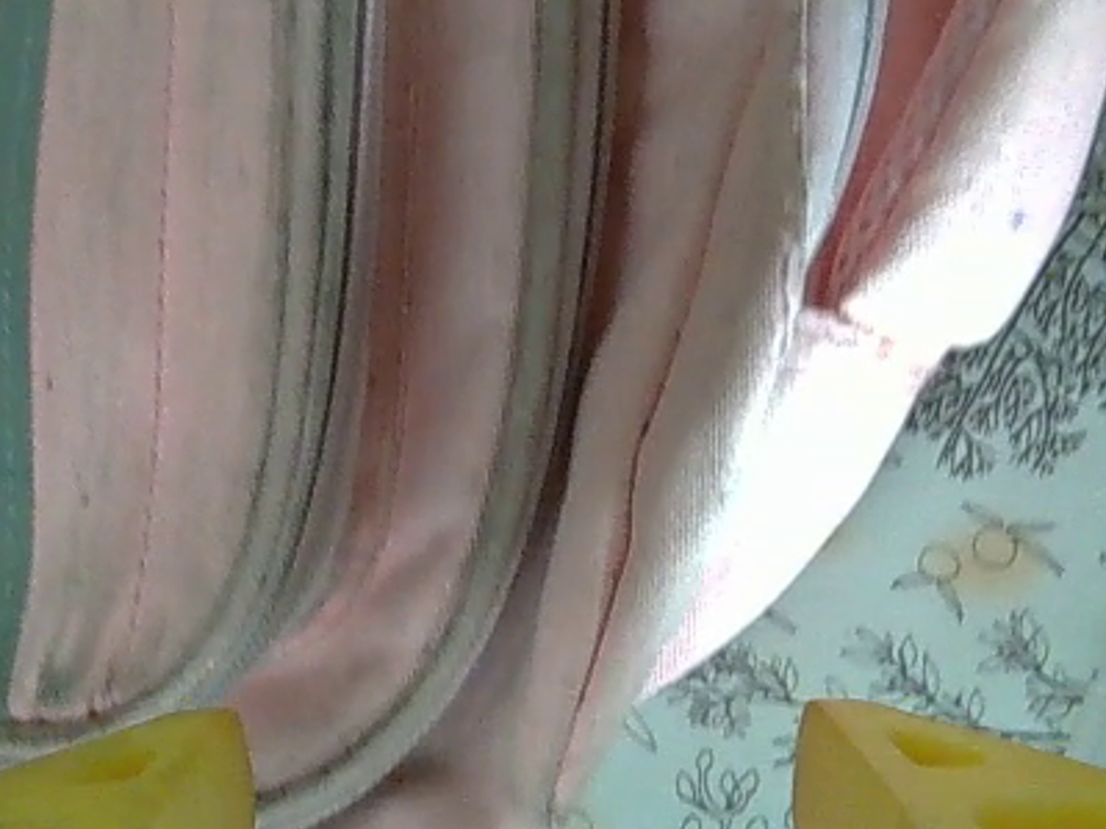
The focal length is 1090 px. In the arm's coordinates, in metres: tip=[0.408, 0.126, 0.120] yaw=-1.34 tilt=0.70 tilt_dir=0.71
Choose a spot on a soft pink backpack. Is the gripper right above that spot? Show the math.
Soft pink backpack: pixel (295, 195)
Going straight down, the gripper lands at: (635, 694)
Gap right in the picture ≈ -0.041 m
Gap up in the picture ≈ 0.063 m
Picture right, in the arm's axes = (cos(yaw), sin(yaw)) = (cos(-1.34), sin(-1.34)) = (0.229, -0.973)
Picture up, in the arm's axes = (-sin(yaw), cos(yaw)) = (0.973, 0.229)
Move = gap right × picture right + gap up × picture up = -0.041 × (0.229, -0.973) + 0.063 × (0.973, 0.229) = (0.052, 0.054) m
Goal = tip + move = (0.408, 0.126) + (0.052, 0.054) = (0.460, 0.180) m
Distance to move = √(0.052² + 0.054²) = 0.075 m
Lined up (within 0.02 m)? 0.075 ≥ 0.02, so no
